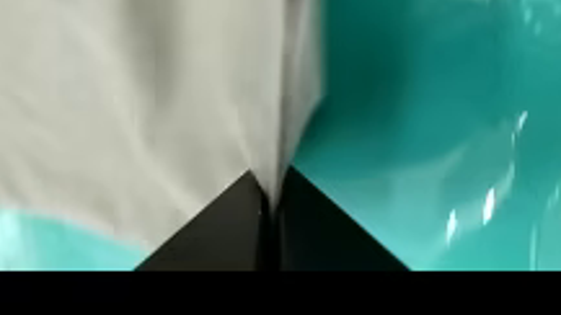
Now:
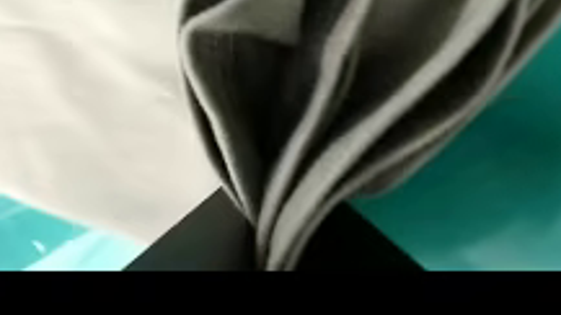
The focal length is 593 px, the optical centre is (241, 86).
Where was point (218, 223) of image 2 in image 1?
on the gripper
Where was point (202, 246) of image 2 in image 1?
on the gripper
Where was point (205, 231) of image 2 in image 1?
on the gripper
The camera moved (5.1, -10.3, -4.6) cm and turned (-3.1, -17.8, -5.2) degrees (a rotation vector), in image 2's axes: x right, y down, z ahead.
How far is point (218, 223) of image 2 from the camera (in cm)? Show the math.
Match in image 1: it moves with the camera, so can't triangulate
Estimated depth ≈ 12.4 cm
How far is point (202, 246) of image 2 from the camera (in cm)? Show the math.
Match in image 1: it moves with the camera, so can't triangulate
Estimated depth ≈ 11.3 cm
